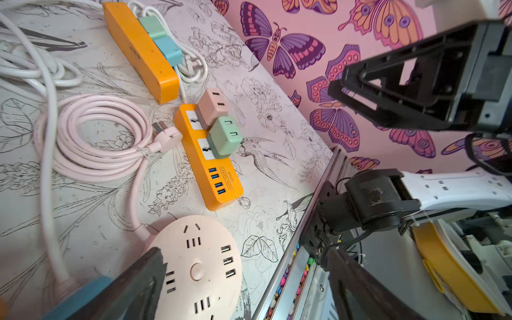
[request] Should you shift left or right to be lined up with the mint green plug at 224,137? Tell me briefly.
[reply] left
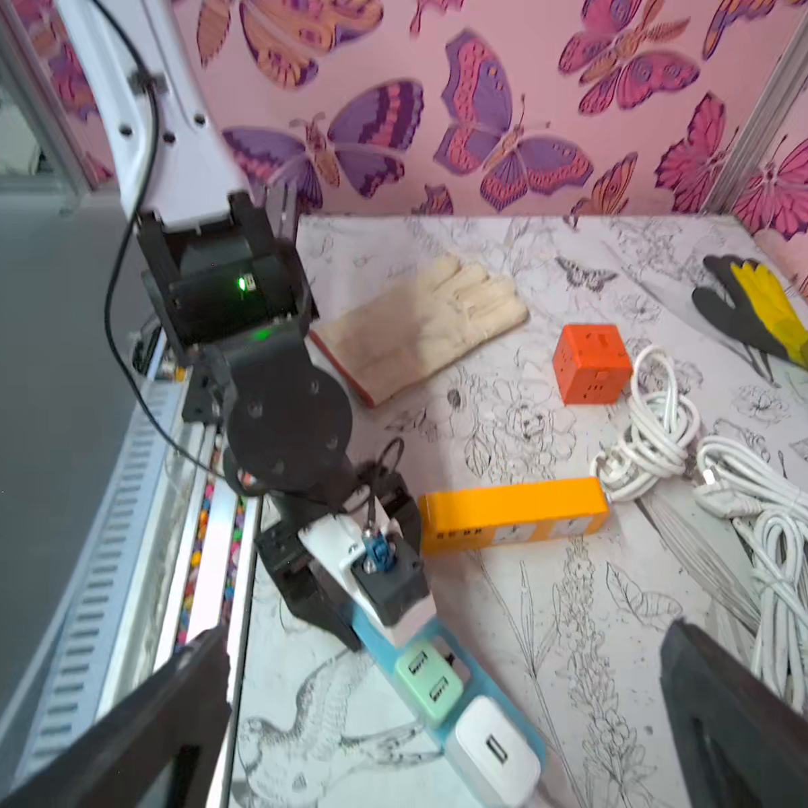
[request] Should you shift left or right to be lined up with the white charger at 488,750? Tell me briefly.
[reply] right
